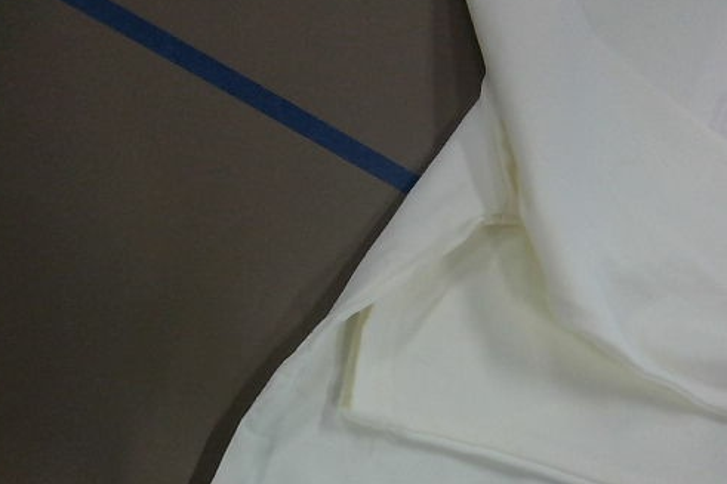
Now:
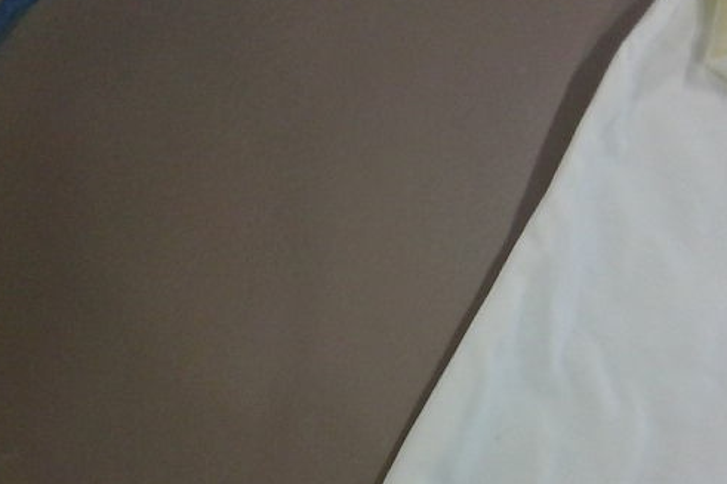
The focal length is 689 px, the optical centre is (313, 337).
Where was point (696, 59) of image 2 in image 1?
[333, 403]
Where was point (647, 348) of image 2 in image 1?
out of view
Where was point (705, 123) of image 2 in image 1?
[337, 468]
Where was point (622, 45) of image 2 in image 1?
[255, 404]
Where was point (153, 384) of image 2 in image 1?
out of view
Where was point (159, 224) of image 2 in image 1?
out of view
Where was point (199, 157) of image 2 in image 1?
out of view
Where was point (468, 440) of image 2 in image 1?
out of view
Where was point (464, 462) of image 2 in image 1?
out of view
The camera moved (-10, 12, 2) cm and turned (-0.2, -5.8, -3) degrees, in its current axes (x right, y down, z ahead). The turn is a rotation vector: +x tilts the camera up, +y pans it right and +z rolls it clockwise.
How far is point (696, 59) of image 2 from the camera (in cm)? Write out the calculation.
Match in image 1: (333, 403)
Lens distortion: small
With the camera's turn undone = (333, 403) rotated by (0.2, 5.8, 3) degrees = (400, 404)
Parallax in y = 404 - 59 = 345 px
Pixels from centre = 404 - 337 = 67 px
Depth = (focal length * move down - pixels from centre * move ahead) / parallax = (689 * 12 - 67 * 2) / 345 = (8268 - 134) / 345 = 8134 / 345 = 23.6 cm
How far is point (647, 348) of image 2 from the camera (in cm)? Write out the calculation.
Match in image 1: out of view, so can't triangulate
Estimated depth ≈ 21.3 cm
